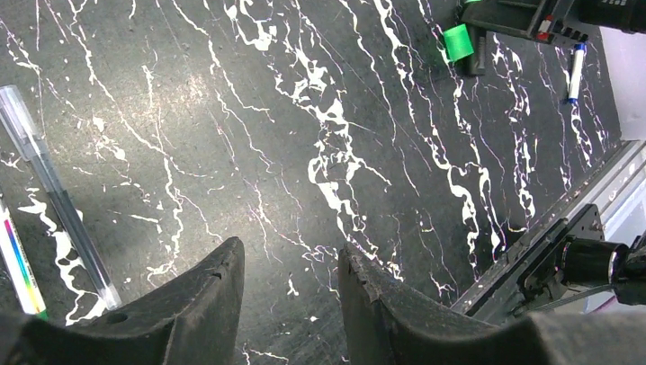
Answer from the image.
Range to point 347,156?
34.2 cm
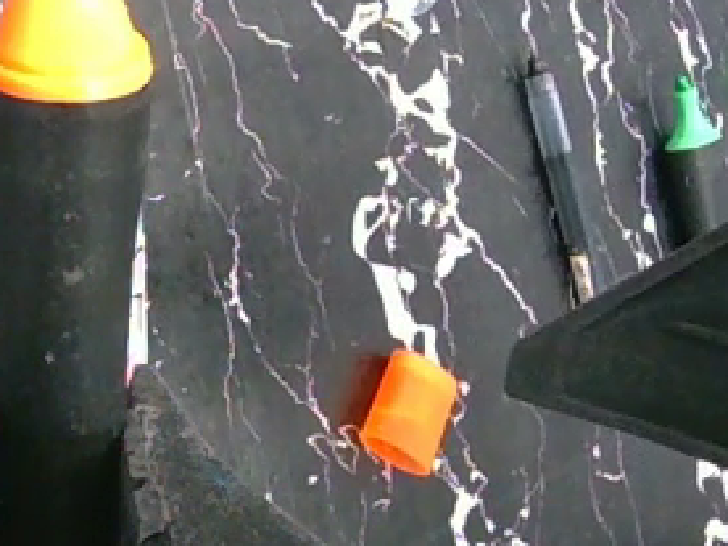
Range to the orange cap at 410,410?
36.5 cm
